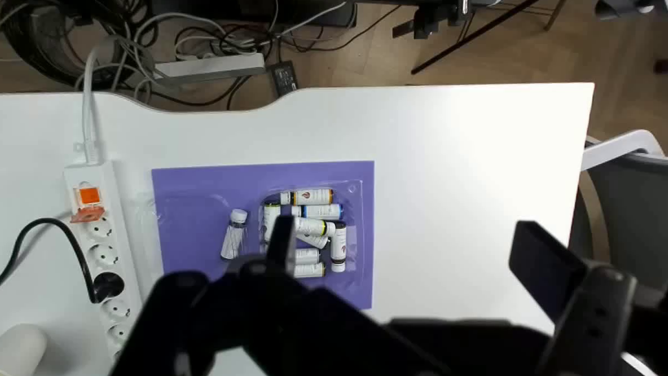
| lens-to-point at (146, 66) distance (m) | 1.18 |
| the point at (10, 294) vs the point at (336, 17) nearer camera | point at (10, 294) |
| lens-to-point at (109, 51) distance (m) | 1.17 |
